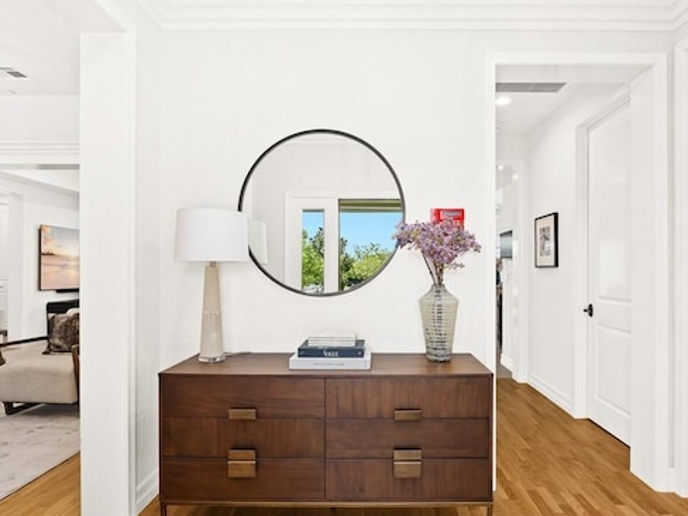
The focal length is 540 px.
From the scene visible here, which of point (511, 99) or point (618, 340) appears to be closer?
point (618, 340)

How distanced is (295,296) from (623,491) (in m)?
1.97

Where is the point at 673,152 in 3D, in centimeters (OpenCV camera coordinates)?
(167, -53, 276)

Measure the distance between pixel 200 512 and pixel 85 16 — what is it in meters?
2.27

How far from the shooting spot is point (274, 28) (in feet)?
9.13

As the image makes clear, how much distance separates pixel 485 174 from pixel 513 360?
3.73 meters

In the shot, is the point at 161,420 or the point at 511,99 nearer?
the point at 161,420

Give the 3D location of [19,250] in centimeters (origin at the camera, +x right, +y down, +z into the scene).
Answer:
(-471, -11, 773)

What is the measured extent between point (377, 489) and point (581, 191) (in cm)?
302

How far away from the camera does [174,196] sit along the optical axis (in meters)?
2.78

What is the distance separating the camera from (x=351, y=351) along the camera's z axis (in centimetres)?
233

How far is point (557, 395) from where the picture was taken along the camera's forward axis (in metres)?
4.64

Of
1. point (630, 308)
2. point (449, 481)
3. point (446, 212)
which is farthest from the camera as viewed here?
point (630, 308)

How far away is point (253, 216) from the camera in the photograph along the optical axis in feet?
9.12

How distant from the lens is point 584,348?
164 inches

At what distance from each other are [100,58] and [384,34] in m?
1.37

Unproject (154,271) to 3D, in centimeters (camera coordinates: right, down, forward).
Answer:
(-95, 7, 267)

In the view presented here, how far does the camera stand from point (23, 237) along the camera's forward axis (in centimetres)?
766

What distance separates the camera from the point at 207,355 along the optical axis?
2.45 m

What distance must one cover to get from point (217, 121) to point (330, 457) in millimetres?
1744

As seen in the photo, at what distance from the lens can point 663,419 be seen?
9.00ft

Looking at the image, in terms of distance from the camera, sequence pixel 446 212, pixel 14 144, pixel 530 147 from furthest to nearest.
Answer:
pixel 530 147, pixel 14 144, pixel 446 212

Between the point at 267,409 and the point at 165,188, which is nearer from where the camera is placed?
the point at 267,409
